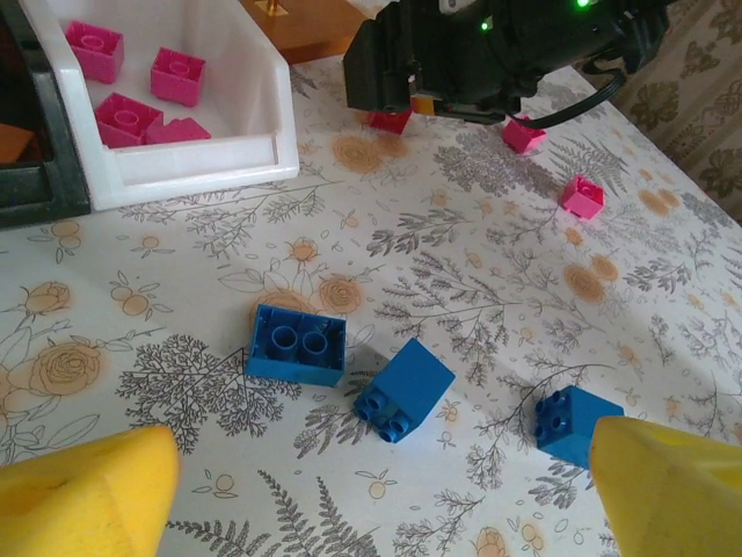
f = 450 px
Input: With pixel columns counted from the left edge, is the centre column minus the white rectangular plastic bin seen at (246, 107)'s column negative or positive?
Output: Positive.
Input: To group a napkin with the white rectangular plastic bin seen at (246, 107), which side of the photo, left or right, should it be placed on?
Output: Left.
